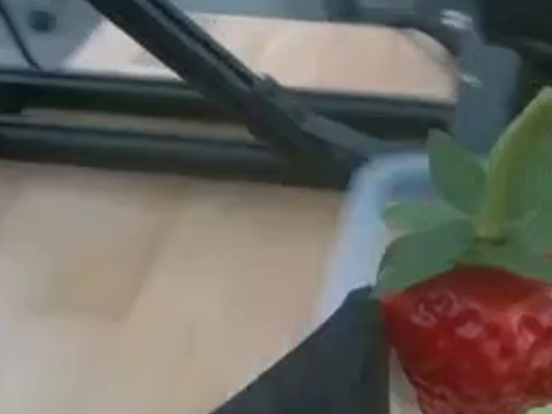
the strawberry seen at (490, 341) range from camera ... 87 millimetres
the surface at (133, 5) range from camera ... 375 millimetres
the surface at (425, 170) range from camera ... 301 millimetres
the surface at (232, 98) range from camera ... 394 millimetres
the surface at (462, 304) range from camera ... 90 millimetres
